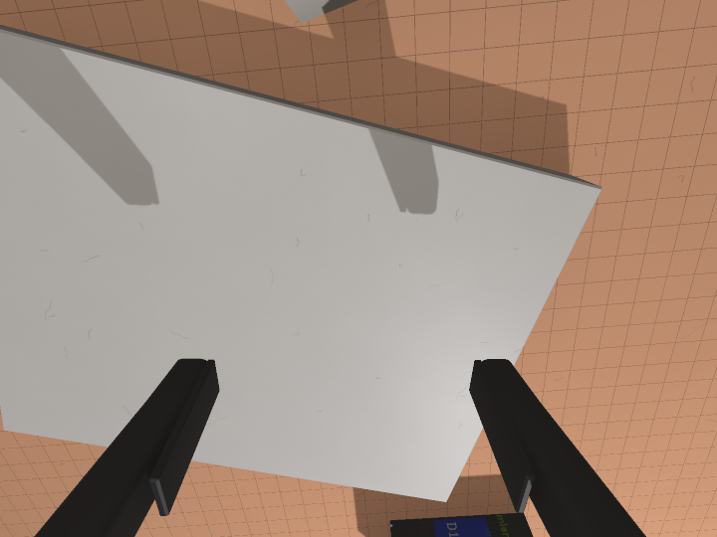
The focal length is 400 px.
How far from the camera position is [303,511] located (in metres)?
0.247

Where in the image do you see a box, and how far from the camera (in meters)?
(259,268), 0.153 meters

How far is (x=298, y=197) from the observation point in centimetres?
14.2

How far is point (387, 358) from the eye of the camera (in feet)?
0.561

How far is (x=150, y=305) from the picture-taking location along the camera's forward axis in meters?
0.160

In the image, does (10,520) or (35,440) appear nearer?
(35,440)

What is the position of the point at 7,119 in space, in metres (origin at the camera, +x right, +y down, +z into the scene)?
(-0.115, -0.049, 0.131)

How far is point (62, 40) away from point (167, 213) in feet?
0.238

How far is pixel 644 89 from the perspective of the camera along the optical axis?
0.498 ft

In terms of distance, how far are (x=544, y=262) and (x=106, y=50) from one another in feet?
0.590

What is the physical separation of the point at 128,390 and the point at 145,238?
0.245 ft

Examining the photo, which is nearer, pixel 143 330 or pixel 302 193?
pixel 302 193

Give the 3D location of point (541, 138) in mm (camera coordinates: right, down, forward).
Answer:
(72, -52, 159)

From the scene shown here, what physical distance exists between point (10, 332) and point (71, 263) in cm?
4.6

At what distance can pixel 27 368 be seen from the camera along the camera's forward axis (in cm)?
17.1

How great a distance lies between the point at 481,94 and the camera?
152 mm

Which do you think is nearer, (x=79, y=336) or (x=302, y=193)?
(x=302, y=193)

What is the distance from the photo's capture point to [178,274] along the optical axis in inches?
6.07
